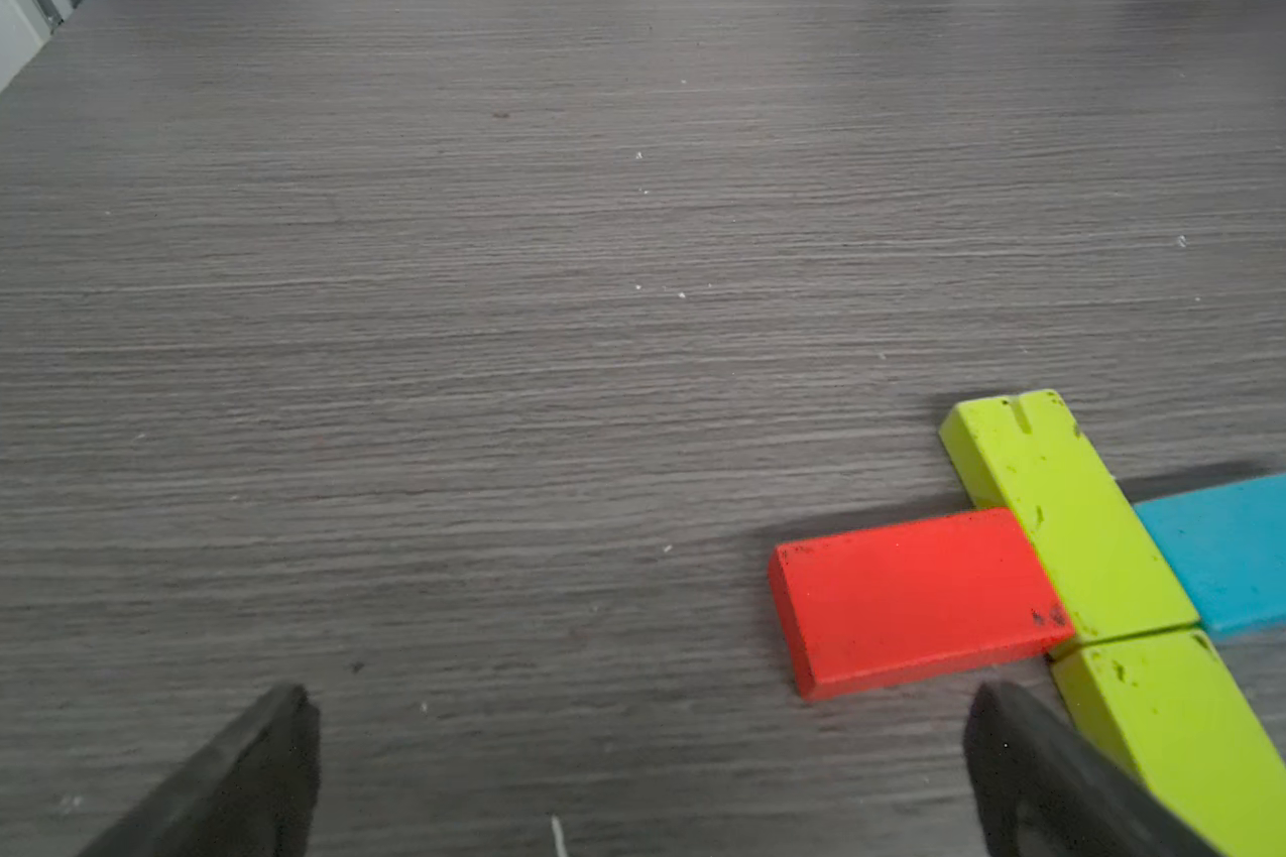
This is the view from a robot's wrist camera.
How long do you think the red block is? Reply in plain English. Probably 65 mm.
